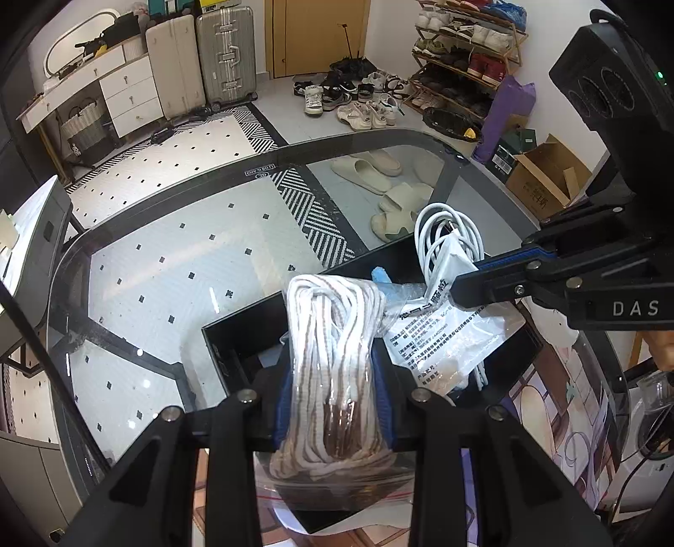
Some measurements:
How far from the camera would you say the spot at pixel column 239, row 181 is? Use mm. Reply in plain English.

The camera is separated from the spot at pixel column 239, row 181 by 316 mm.

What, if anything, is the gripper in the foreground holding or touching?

The gripper at the bottom is holding a bundle of white cord in a clear plastic bag between its jaws.

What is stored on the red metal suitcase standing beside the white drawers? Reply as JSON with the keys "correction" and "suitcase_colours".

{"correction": "There is no red suitcase beside the white drawers; the suitcases standing there are pale beige and silver-grey.", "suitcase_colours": ["beige", "silver-grey"]}

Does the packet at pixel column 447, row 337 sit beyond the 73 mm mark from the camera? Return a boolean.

true

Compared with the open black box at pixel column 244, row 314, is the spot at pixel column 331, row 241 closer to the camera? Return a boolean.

false

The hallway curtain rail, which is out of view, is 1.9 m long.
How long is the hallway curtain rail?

The hallway curtain rail is 1.9 m long.

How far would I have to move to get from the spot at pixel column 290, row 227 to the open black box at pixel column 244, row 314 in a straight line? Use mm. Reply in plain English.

From the spot at pixel column 290, row 227 to the open black box at pixel column 244, row 314 it is 729 mm.

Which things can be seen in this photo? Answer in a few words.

Gripper, bundled white cord, plastic packet, white cable, black box, glass table, shoes, shoe rack, suitcases, drawers, cardboard box, door

